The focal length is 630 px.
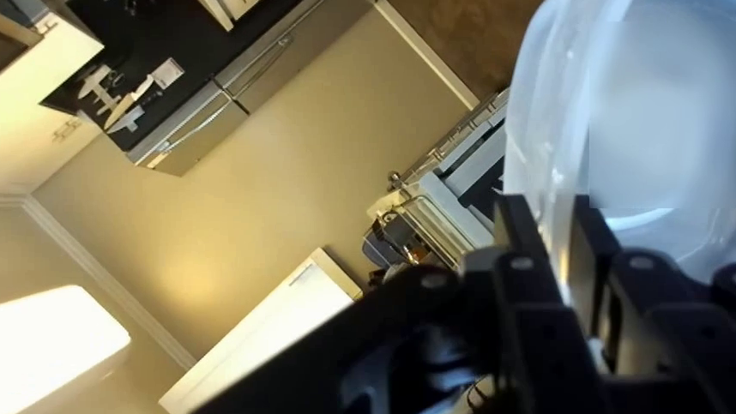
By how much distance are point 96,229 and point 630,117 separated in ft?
11.716

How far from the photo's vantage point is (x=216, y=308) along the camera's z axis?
11.236ft

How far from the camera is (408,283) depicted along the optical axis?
0.120 m

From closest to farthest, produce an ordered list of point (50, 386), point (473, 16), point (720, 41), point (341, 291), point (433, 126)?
point (720, 41), point (50, 386), point (473, 16), point (341, 291), point (433, 126)

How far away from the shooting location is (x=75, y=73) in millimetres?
2890

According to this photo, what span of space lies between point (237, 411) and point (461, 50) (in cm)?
331.0

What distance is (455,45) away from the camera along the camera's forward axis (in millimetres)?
3255

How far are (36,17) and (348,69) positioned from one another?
5.164ft

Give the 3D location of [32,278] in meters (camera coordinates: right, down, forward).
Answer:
(-1.500, 0.317, 3.041)

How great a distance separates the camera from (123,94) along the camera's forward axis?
2929 millimetres

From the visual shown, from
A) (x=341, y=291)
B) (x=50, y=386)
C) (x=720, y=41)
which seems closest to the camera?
(x=720, y=41)

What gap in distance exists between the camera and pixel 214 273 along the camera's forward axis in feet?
11.293

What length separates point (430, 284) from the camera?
11.8 cm

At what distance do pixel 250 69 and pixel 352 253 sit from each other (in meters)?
1.106

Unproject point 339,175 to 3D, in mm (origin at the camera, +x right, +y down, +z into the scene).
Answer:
(-152, -176, 3491)

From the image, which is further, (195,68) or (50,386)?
(195,68)

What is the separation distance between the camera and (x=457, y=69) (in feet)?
11.544

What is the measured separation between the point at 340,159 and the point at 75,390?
1635mm

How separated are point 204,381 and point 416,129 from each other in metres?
1.700

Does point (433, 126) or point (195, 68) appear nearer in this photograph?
point (195, 68)

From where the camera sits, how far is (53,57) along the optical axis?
2.628m

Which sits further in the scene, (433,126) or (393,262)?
(433,126)

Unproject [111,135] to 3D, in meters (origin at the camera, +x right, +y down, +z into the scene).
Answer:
(-1.141, -0.327, 2.960)
